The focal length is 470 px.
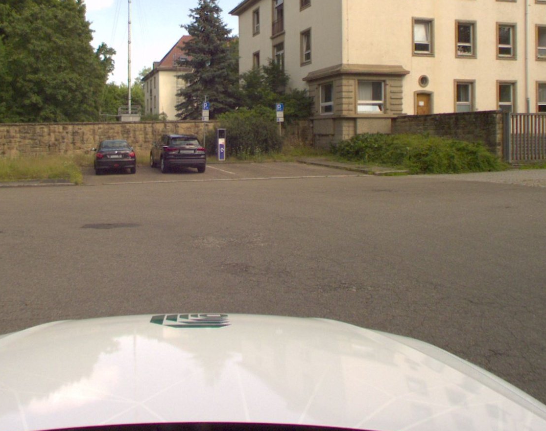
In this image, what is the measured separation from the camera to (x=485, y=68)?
30137mm

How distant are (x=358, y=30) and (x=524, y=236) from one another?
2139 centimetres

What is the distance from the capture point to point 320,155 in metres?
26.9

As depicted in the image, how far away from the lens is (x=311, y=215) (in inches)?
346

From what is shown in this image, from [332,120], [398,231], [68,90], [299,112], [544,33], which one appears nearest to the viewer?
[398,231]

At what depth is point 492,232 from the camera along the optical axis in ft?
25.8

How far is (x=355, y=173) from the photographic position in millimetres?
19273

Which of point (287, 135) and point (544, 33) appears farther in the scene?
point (544, 33)

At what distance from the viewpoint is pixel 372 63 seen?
27022 millimetres

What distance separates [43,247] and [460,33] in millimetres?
29148

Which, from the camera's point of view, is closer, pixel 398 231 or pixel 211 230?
pixel 211 230

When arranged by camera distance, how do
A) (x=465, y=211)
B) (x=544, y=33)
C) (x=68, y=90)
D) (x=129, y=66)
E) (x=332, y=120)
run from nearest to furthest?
(x=465, y=211) → (x=332, y=120) → (x=544, y=33) → (x=68, y=90) → (x=129, y=66)

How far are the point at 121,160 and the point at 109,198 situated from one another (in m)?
7.83

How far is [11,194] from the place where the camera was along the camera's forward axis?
1167 centimetres

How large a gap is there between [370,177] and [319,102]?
520 inches

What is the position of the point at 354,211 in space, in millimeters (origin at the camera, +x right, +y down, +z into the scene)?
(1424, -126, 9376)

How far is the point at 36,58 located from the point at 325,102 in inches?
1003

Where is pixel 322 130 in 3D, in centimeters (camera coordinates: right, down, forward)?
(275, -500, 2857)

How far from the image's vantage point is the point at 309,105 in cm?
2975

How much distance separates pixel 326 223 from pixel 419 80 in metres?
22.9

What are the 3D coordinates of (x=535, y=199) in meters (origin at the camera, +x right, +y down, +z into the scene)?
(5.39, -0.44, 11.40)

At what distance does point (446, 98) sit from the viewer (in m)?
29.4

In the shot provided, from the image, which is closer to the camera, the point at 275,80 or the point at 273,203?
the point at 273,203
